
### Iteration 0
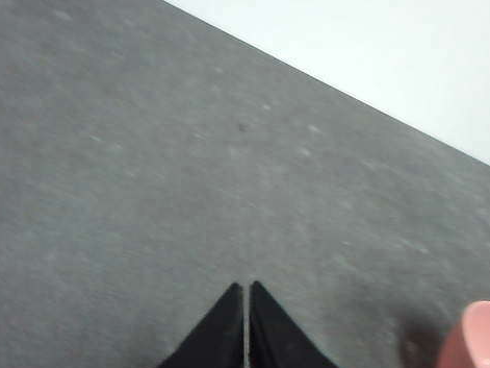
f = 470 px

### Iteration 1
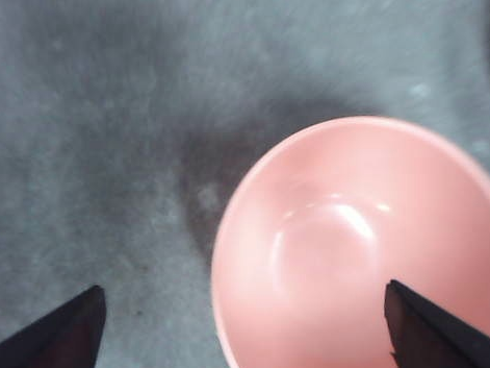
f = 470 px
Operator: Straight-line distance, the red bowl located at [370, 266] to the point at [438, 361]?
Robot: 13 cm
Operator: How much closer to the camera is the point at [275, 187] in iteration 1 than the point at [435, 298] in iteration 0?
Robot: 21 cm
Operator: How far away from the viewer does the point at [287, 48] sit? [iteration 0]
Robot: 69 cm
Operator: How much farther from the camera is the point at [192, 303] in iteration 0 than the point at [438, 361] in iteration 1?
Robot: 18 cm
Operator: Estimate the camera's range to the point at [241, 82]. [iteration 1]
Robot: 23 cm
